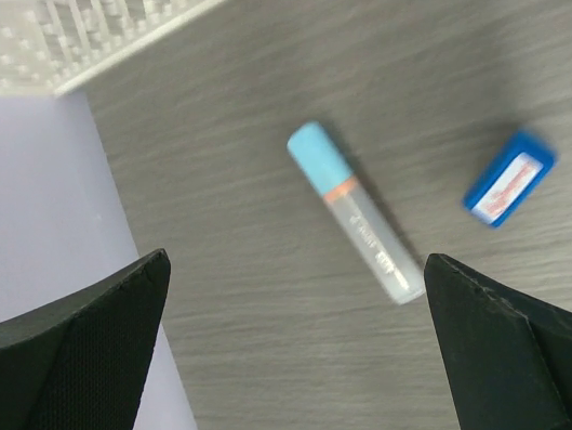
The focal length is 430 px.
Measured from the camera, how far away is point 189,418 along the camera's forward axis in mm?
391

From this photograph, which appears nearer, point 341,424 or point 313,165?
point 313,165

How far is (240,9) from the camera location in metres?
0.26

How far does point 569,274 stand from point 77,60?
0.33 meters

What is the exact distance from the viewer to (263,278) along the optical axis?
1.004ft

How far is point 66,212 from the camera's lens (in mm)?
347

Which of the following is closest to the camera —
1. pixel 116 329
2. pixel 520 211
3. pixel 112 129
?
pixel 116 329

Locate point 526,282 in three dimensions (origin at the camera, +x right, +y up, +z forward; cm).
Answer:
(12.8, -3.6, 21.9)

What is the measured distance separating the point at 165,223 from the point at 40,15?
16.3 cm

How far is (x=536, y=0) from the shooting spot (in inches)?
7.30

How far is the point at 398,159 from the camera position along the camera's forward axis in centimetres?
23.6

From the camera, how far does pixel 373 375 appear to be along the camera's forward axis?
11.07 inches

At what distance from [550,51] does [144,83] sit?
0.26 meters

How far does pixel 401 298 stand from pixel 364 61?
13.6 cm

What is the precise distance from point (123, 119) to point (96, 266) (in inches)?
4.81

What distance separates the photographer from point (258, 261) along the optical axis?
0.997ft

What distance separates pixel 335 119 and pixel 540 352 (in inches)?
7.54

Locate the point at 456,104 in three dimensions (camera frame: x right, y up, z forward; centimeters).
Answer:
(8.9, 5.7, 21.4)

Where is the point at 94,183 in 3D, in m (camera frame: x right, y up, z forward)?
(-0.161, 0.027, 0.366)

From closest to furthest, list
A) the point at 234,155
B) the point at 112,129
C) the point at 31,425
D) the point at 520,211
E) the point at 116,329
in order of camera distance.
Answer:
the point at 31,425 < the point at 116,329 < the point at 520,211 < the point at 234,155 < the point at 112,129

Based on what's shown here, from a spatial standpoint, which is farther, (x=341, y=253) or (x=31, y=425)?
(x=341, y=253)

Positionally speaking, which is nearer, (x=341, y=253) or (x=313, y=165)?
(x=313, y=165)

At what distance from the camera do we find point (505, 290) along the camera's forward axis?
0.10 m
